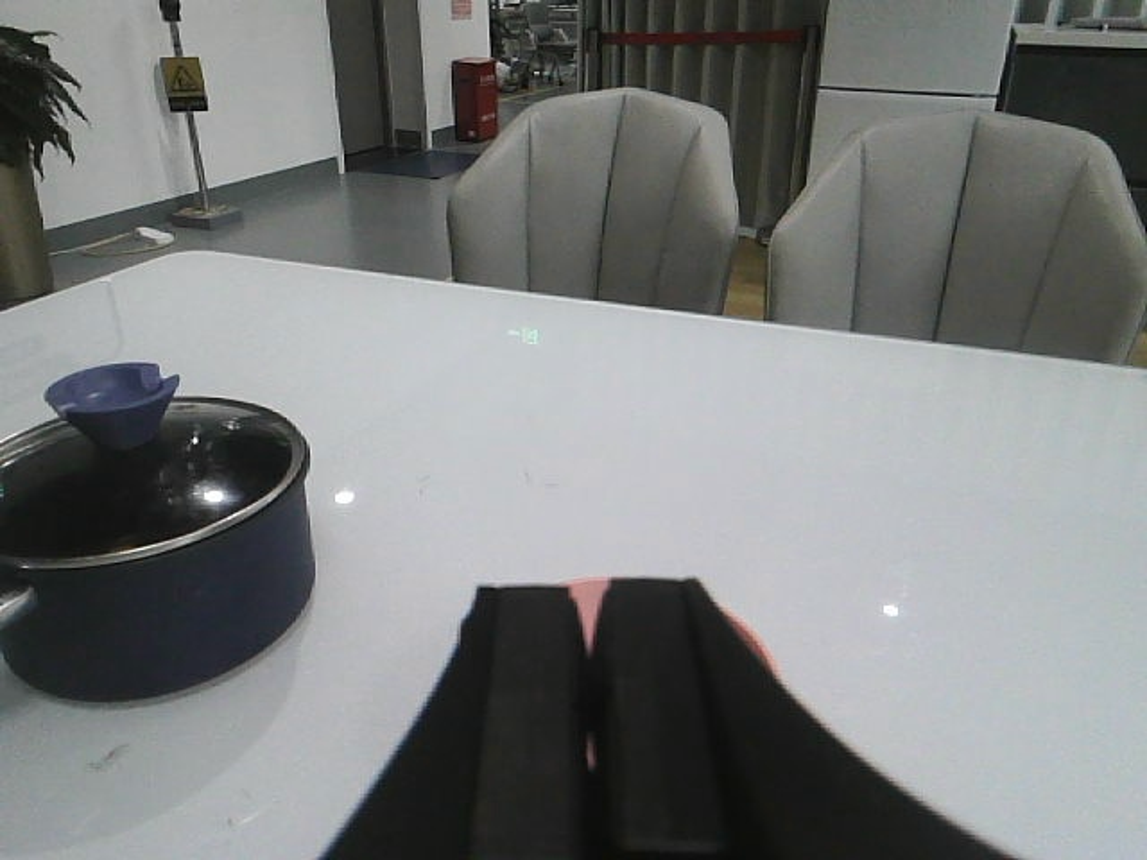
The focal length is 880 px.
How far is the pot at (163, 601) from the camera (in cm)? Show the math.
Real size ≈ 16.2 cm
Edges: (157, 375), (157, 696)
Apparent size = 696 − 375 = 321 px
Depth = focal length × real size / apparent size = 880 × 16.2 / 321 = 44.4 cm
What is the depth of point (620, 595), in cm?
11.4
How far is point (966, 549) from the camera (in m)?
0.565
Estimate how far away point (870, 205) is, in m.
1.272
